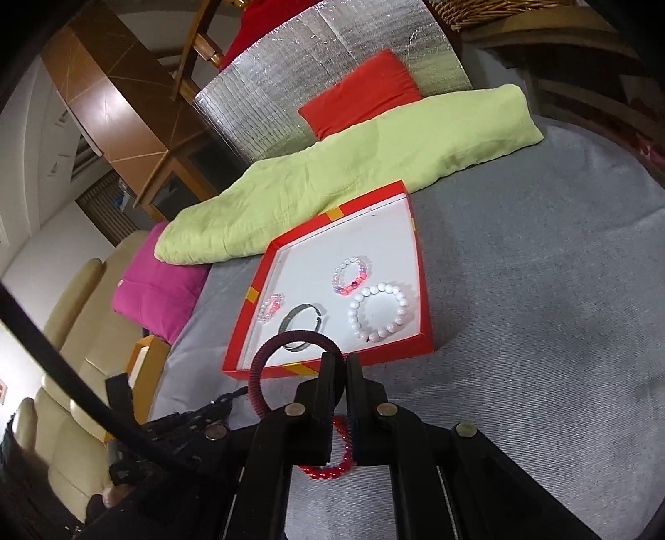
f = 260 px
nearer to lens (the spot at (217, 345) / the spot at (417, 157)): spot at (417, 157)
